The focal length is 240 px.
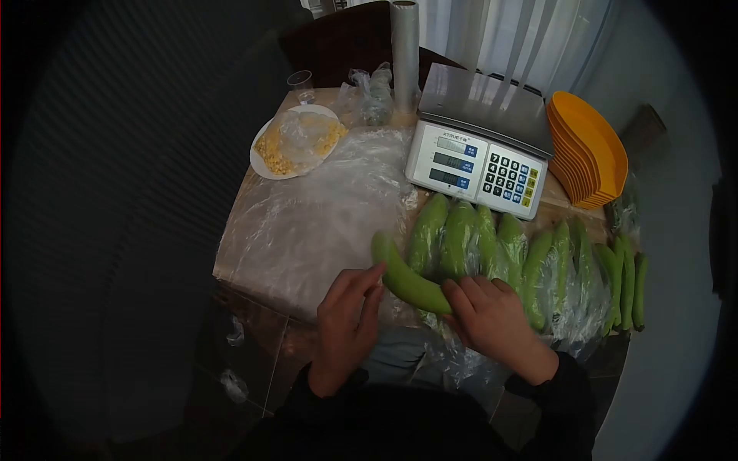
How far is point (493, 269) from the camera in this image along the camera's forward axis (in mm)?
354

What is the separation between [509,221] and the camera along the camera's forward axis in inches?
14.96

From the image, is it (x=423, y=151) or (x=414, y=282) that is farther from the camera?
(x=423, y=151)

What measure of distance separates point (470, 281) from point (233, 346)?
1.373 meters

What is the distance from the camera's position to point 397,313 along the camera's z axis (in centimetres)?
40.0

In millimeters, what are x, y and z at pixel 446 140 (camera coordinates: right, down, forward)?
(148, -185, 402)

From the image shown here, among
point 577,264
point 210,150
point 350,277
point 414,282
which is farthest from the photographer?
point 210,150

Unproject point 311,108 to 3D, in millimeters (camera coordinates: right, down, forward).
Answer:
(-150, -346, 548)

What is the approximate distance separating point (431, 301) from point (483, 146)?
0.986ft

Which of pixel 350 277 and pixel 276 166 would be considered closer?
pixel 350 277

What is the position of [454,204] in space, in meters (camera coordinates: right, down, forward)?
(0.159, -0.063, 0.415)

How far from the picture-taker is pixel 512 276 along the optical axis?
35.1 centimetres

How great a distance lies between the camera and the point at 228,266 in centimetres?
46.2

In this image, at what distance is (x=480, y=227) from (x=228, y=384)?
146.2 cm

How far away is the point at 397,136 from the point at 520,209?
0.297 meters

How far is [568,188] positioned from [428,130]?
0.373m

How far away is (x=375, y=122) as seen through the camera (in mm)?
484

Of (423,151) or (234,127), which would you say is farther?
(234,127)

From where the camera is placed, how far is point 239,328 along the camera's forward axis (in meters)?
1.113

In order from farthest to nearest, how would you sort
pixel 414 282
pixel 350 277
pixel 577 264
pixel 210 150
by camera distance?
pixel 210 150 → pixel 577 264 → pixel 414 282 → pixel 350 277

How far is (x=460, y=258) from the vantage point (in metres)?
0.369

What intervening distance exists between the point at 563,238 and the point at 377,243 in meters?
0.385

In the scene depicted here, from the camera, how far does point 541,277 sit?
337mm
